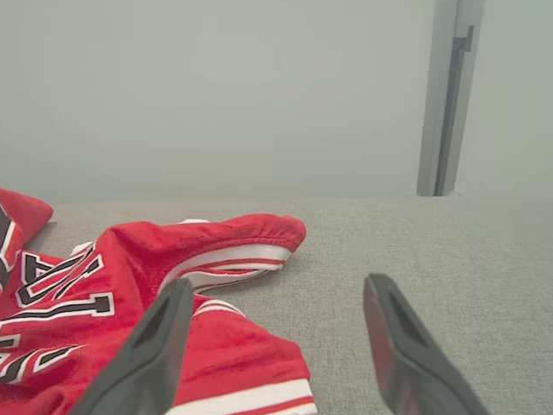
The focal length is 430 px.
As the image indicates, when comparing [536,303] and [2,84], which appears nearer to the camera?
[536,303]

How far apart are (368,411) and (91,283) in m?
0.156

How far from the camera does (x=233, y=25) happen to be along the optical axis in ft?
2.241

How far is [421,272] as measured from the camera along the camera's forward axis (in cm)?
31.1

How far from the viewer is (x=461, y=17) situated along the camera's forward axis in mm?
649

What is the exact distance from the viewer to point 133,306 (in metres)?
0.216

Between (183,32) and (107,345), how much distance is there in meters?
0.608

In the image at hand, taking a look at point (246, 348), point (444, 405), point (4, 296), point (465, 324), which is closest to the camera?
point (444, 405)

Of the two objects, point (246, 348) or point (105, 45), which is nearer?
point (246, 348)

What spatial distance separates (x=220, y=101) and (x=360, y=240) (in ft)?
1.499

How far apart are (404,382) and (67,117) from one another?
825 mm

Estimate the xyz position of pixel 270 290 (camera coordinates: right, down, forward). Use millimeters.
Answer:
(-5, 58, 295)

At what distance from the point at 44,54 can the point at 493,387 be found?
0.797 m

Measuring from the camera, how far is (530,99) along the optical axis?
0.684m

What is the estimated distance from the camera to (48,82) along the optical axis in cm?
75.0

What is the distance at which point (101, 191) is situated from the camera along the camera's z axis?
83.0 cm

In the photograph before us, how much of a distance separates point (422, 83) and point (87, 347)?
64.6 cm

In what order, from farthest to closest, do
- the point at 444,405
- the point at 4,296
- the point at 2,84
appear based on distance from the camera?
the point at 2,84, the point at 4,296, the point at 444,405

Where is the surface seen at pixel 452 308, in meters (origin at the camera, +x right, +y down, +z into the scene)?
(0.113, 0.065, 0.272)

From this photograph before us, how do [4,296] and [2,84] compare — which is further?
[2,84]

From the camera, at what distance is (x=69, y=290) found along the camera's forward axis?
0.224 m

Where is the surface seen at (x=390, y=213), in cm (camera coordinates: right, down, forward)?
(11.0, 0.7, 41.8)

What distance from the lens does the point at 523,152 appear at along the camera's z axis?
72.0cm
